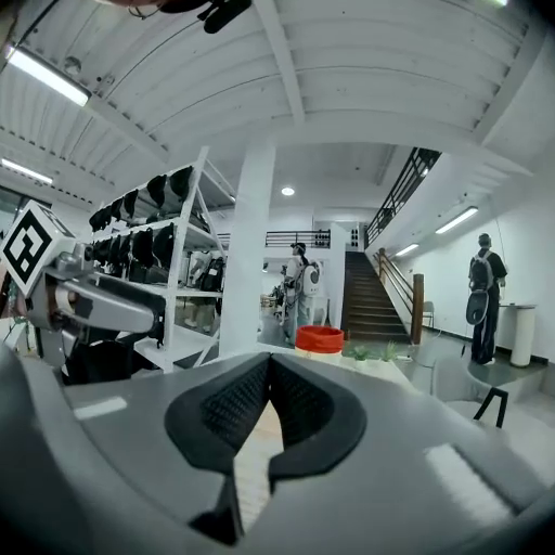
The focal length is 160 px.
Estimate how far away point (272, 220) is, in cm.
720.2
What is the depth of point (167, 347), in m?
0.774
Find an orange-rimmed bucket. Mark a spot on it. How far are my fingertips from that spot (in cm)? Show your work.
Where the fingertips would meet: at (261, 350), depth: about 10.7 cm
Orange-rimmed bucket: at (315, 341), depth: about 51.5 cm
Ahead = object depth - fingertip depth = 51.5 - 10.7 = 40.8 cm
Right of the fingertips: about 15.5 cm
Down from the fingertips: about 17.7 cm
Total distance = sqrt(ahead^2 + right^2 + down^2) = sqrt(40.8^2 + 15.5^2 + 17.7^2) = 47.1 cm
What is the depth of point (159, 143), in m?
1.642
